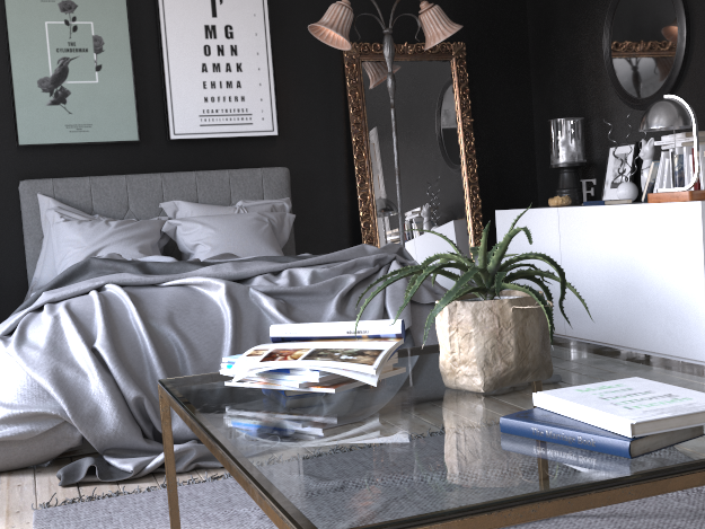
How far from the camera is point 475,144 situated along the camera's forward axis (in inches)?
308

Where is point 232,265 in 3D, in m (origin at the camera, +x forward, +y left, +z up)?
(4.96, 0.58, -0.01)

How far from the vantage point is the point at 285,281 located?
4739mm

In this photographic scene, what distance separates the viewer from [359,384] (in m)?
2.13

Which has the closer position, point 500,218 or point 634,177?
point 634,177

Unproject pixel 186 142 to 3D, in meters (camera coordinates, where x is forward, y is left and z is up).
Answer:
(7.13, 1.15, 0.85)

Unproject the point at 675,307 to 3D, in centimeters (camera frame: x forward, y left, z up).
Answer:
(530, -175, -23)

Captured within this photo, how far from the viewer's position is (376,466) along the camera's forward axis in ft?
5.10

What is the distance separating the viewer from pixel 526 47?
792cm

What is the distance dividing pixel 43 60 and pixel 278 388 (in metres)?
5.23

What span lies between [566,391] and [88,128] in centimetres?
568

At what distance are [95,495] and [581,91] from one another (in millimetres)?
4894

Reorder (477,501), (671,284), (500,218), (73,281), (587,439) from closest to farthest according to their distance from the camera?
(477,501) < (587,439) < (73,281) < (671,284) < (500,218)

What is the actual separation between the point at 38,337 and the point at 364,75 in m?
3.86

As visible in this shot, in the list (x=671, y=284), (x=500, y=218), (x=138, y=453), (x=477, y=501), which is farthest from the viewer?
(x=500, y=218)

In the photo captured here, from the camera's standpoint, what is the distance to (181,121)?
7061 millimetres

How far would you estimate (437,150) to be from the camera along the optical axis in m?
7.61

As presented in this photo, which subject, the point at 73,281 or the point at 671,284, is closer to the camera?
the point at 73,281

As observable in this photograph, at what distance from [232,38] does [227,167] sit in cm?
90

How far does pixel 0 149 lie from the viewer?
266 inches

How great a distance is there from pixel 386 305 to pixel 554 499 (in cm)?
330

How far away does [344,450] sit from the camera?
1.67 metres

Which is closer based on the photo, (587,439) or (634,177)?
(587,439)
